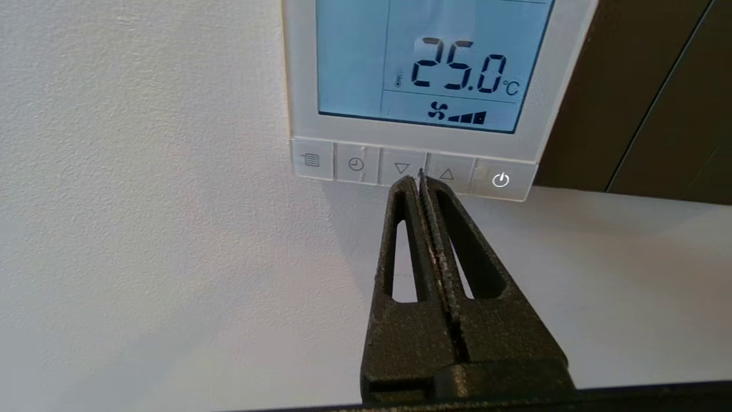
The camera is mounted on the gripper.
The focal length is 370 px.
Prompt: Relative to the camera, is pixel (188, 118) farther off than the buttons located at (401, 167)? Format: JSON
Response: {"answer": true}

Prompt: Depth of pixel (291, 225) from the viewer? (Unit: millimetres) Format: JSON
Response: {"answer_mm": 185}

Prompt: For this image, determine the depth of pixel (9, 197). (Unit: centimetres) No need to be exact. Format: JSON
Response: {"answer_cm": 19}

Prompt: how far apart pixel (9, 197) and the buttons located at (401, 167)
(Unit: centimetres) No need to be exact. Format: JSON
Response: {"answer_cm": 21}

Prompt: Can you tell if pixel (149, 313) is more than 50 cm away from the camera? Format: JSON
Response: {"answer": false}

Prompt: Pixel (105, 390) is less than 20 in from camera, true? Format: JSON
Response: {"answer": true}

